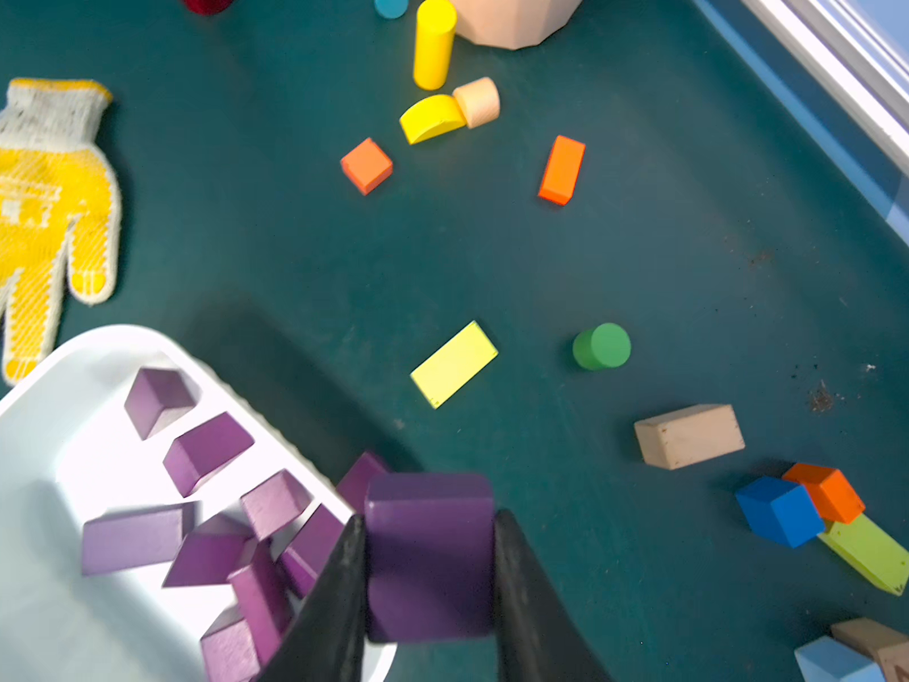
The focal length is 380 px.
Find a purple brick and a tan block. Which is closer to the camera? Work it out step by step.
Purple brick: at (429, 512), depth ≈ 8.4 cm
Tan block: at (695, 434), depth ≈ 27.2 cm
Depths: 8.4 < 27.2
Closer: purple brick
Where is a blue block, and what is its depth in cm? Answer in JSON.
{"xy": [778, 507], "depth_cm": 26.6}
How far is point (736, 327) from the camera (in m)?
0.322
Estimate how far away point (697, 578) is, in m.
0.280
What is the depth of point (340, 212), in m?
0.317
